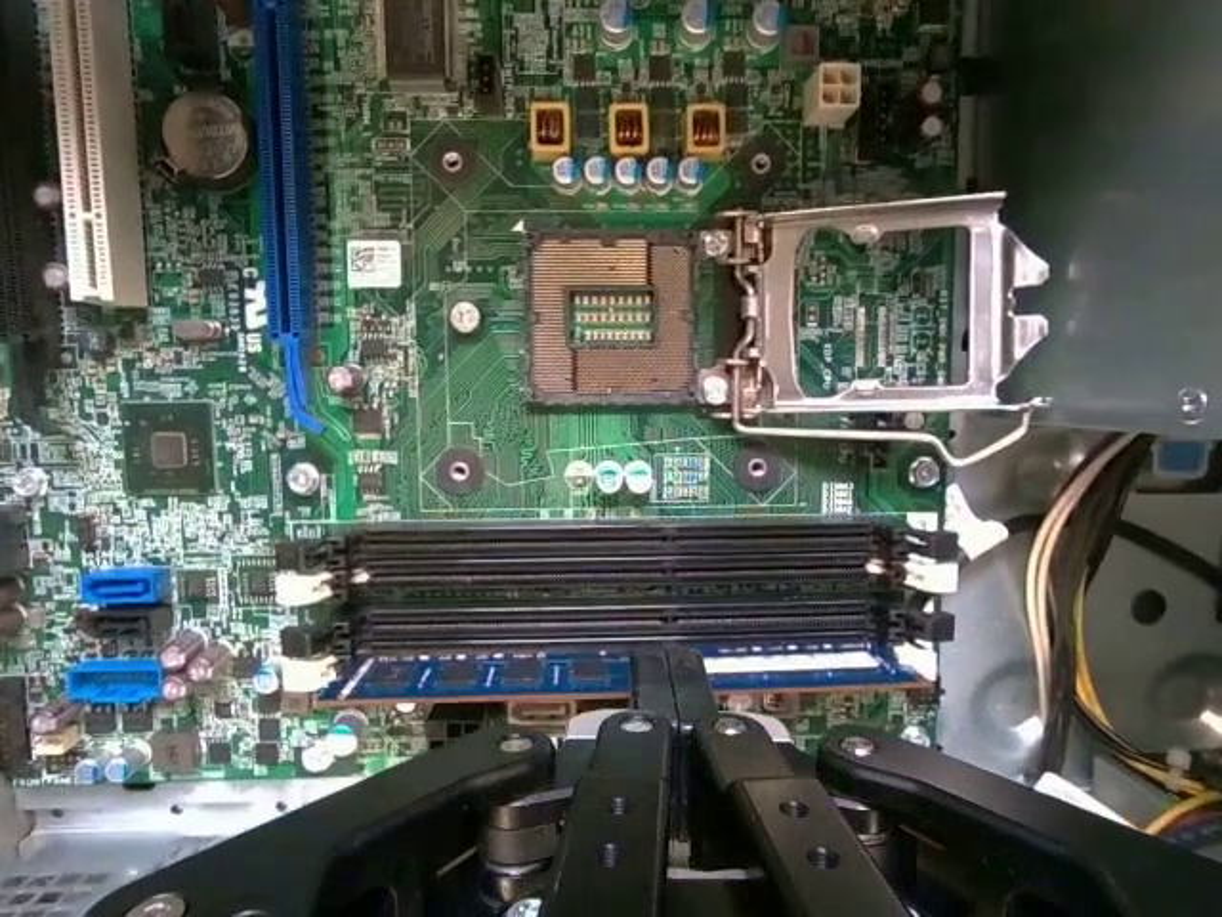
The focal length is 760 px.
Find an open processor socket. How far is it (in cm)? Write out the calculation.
Position in the image: (615, 316)
Edges: (610, 234), (610, 404)
Size in the image = 404 - 234 = 170 px
True size ≈ 4.1 cm
Distance = focal length * true size / size in the image = 760 * 4.1 / 170 = 18.3 cm
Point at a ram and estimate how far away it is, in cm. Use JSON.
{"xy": [480, 673], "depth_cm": 17.9}
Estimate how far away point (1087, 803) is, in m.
0.178
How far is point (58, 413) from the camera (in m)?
0.184
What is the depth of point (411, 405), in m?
0.187
